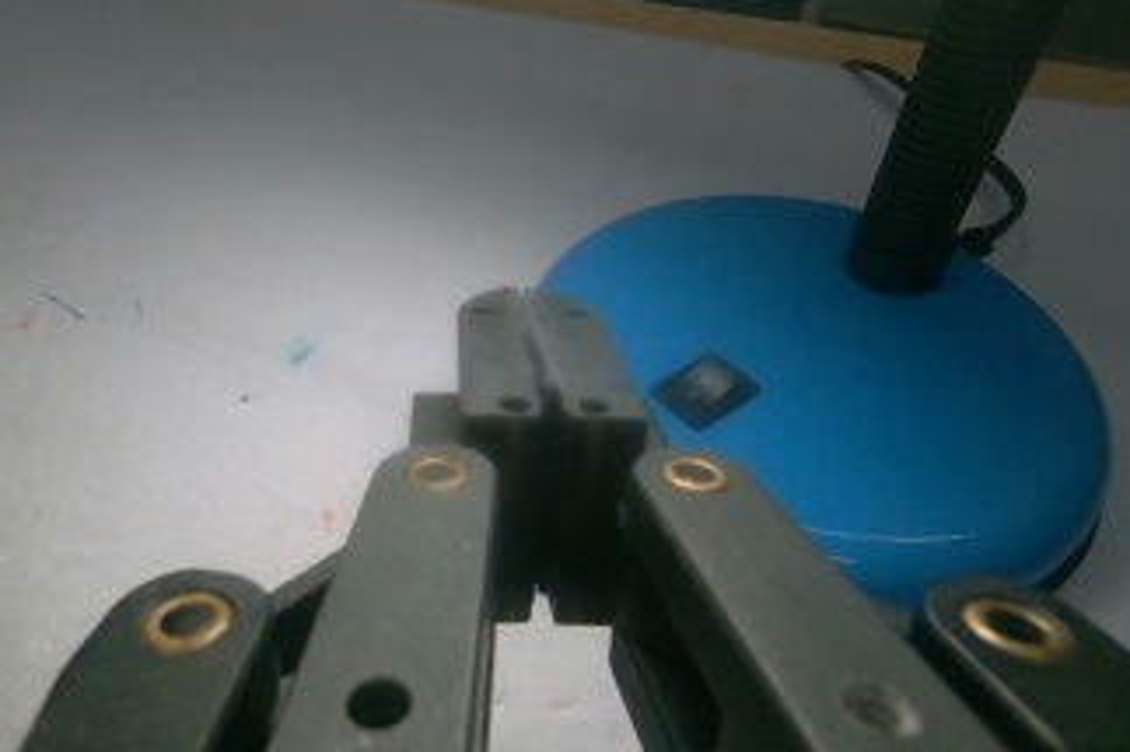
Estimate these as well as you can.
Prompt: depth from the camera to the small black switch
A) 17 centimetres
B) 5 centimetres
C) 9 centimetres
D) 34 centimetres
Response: A) 17 centimetres

